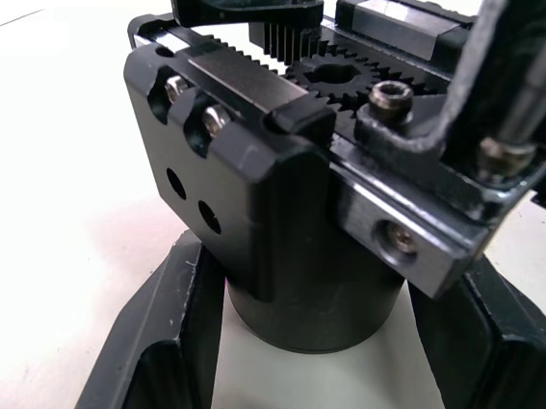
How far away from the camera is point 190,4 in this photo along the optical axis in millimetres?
71

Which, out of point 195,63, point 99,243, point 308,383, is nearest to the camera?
point 195,63

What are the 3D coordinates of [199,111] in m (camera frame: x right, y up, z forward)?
(-0.011, 0.014, 0.056)

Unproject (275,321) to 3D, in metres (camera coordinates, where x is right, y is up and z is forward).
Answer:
(0.001, -0.024, 0.077)

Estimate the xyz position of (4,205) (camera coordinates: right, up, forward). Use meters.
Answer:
(-0.088, 0.000, 0.126)

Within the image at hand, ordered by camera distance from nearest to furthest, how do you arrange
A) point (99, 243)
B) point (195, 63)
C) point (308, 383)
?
point (195, 63) → point (308, 383) → point (99, 243)

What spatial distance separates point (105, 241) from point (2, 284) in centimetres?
2.8

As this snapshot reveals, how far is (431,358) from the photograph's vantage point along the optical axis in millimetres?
75

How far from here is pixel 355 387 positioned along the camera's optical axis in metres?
0.087

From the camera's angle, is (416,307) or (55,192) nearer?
(416,307)

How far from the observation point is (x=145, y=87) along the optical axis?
0.061 meters

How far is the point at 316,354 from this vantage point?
0.300ft

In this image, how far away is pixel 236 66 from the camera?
0.061 m

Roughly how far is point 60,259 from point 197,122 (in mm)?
79

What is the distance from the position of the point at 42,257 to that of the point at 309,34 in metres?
0.096

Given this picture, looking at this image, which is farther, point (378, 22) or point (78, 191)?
point (78, 191)

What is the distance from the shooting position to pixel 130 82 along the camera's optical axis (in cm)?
6.4

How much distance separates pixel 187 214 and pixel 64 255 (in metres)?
0.065

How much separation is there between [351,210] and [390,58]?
3.2cm

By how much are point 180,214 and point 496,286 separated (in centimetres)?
5.7

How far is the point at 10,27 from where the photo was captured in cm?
22.6

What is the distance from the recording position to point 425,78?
6.3cm

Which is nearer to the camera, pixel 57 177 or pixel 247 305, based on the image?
pixel 247 305
